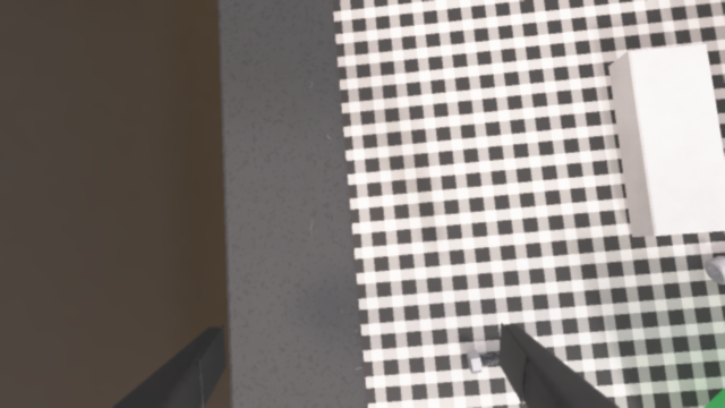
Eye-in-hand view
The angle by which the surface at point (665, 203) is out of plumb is 90 deg.
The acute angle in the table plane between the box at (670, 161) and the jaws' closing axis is 86 deg.
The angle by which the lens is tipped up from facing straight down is 6 deg.
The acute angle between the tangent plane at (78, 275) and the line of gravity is 0 deg.
